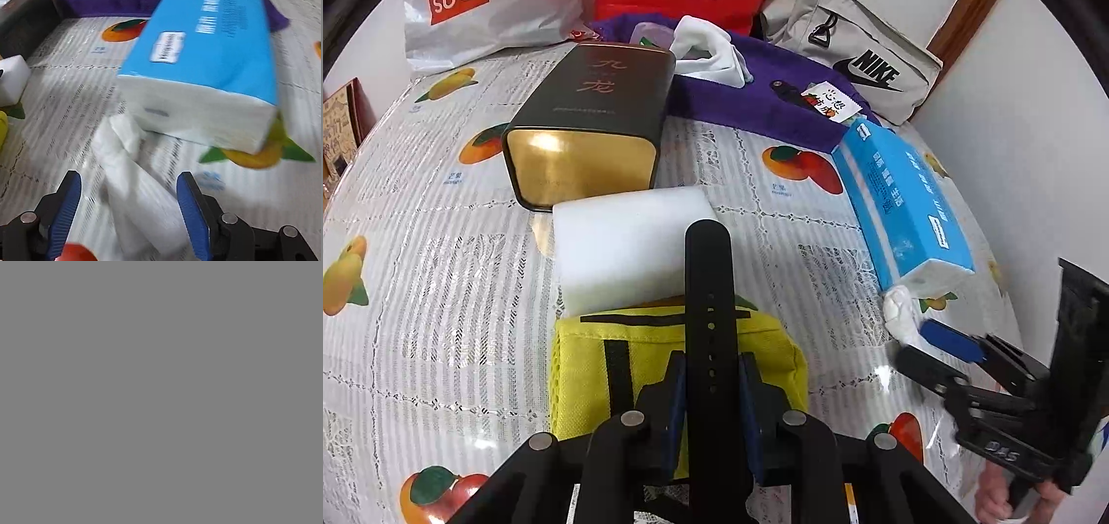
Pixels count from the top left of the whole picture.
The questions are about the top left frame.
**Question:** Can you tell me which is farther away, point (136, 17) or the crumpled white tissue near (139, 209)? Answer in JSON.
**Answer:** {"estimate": "point (136, 17)"}

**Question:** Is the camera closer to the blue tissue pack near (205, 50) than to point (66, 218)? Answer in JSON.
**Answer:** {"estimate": false}

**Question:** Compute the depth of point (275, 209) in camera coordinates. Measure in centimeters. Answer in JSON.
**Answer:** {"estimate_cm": 11.8}

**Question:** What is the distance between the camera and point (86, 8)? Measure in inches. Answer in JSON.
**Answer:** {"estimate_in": 9.8}

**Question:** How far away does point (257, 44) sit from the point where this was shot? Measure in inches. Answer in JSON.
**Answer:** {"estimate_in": 4.4}

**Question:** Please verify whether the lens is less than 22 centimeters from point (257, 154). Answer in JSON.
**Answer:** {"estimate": true}

